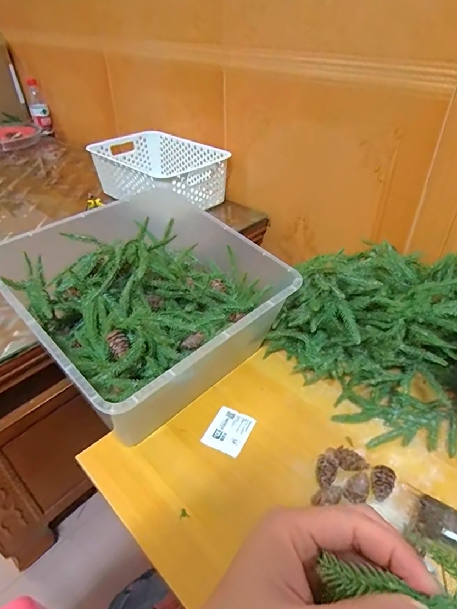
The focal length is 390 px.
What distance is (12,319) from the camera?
1.993ft

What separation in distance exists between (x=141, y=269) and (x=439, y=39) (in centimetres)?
50.8

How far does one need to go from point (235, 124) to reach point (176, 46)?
61.9 centimetres

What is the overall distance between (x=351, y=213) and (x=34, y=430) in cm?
69.6

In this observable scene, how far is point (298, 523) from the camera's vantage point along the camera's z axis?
18.6 cm

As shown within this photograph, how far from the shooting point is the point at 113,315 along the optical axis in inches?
16.89

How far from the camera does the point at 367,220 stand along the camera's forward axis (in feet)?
2.39

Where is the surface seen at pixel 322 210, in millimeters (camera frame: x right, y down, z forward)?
(192, -192, 797)

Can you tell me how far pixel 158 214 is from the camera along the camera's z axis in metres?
0.64

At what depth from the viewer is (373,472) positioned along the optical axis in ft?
1.42

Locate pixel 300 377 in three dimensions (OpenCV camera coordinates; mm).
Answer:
(101, 103, 550)

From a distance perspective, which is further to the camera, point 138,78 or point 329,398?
point 138,78

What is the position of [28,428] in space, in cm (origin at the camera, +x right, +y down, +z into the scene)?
(-33.8, 21.0, 66.1)

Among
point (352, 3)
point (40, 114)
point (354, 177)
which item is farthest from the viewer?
point (40, 114)

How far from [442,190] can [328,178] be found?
0.688 ft

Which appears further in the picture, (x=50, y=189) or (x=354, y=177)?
(x=50, y=189)

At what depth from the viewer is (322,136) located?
729 mm

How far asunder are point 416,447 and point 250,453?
0.642ft

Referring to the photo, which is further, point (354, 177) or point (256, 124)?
point (256, 124)

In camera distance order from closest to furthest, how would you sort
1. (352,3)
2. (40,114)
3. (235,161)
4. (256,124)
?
(352,3) → (256,124) → (235,161) → (40,114)

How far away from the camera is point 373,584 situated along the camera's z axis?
0.16 m

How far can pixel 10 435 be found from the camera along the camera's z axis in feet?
2.09

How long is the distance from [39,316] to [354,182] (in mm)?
573
